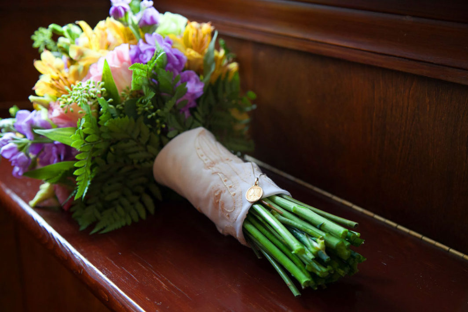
the yellow alstroemeria flower at (99, 41) depth (from camera) - 0.759 metres
distance between the purple flower at (150, 49) and the ivory fabric wrap at (211, 178) - 0.151 metres
sensor-to-green stem at (323, 212) distance - 0.661 metres
closer to camera (the surface at (353, 180) vs the bundle of stems) - The bundle of stems
the green stem at (323, 212) to the bundle of stems at (302, 241) straight line - 0.040 metres
